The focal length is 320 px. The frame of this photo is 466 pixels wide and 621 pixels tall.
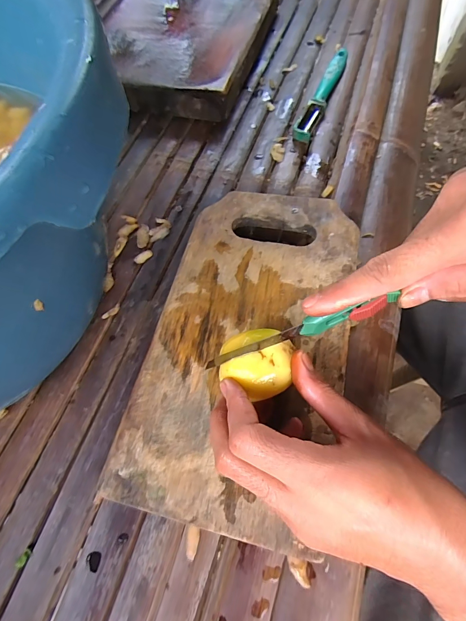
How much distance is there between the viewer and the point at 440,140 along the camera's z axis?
1235 mm

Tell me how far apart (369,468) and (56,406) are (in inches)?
9.27

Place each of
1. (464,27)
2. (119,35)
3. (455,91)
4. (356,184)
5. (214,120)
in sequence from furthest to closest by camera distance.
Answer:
(455,91) > (464,27) > (119,35) > (214,120) > (356,184)

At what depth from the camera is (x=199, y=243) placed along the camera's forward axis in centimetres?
30.1

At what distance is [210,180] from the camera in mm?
361

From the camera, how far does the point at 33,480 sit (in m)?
0.240

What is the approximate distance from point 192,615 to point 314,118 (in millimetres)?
478

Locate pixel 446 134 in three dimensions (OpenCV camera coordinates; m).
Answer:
(0.827, -0.683, 1.243)

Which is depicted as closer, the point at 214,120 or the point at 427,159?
the point at 214,120

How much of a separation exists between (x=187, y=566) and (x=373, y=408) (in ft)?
0.562

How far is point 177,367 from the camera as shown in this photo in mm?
251

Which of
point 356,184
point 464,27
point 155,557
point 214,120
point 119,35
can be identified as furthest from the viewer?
point 464,27

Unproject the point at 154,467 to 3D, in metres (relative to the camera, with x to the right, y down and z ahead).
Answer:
(-0.054, 0.109, 0.222)

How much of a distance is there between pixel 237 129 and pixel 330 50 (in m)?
0.205

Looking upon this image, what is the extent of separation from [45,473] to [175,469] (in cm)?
10.4

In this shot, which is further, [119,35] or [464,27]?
[464,27]

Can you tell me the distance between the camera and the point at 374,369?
0.862 ft

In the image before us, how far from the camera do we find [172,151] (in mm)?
384

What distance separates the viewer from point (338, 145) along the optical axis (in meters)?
0.372

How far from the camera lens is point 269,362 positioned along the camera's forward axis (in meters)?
0.204

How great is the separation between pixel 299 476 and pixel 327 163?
0.333 meters

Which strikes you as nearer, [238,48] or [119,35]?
[238,48]

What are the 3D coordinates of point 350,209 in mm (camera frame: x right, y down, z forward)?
(117, -101, 321)
